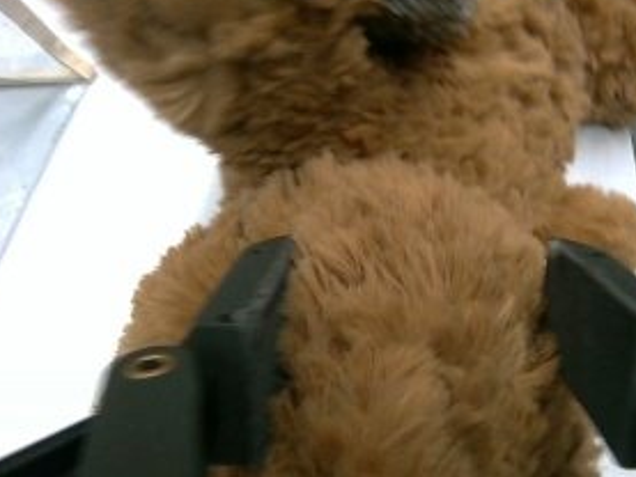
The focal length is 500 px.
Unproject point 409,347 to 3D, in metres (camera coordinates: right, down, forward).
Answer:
(0.016, 0.018, 0.082)

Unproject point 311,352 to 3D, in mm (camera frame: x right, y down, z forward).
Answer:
(-1, 19, 85)

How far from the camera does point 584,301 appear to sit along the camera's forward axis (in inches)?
3.20

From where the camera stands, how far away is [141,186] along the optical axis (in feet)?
0.906

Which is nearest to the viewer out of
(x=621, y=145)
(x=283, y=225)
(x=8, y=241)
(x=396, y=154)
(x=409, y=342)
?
(x=409, y=342)

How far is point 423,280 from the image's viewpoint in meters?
0.090

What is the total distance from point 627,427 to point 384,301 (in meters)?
0.042

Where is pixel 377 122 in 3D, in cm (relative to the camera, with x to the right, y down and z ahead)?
(1.7, -3.2, 13.8)

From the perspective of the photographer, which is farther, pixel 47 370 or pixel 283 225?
pixel 47 370

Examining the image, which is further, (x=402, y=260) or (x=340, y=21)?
(x=340, y=21)

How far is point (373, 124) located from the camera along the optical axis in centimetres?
13.9

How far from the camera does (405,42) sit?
14.3 cm

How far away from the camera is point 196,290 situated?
10.3 cm

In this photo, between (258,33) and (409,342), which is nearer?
(409,342)

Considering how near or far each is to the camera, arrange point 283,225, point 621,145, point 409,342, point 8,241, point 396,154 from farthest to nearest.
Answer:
point 8,241 → point 621,145 → point 396,154 → point 283,225 → point 409,342

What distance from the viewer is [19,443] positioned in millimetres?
217

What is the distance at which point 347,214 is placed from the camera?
10.1cm

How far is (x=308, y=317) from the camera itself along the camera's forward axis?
0.088m

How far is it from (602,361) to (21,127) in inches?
13.27

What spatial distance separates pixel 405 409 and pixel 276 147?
9.1 cm

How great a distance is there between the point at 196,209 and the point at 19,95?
160mm

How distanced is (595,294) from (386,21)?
97mm

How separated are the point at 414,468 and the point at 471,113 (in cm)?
10.0
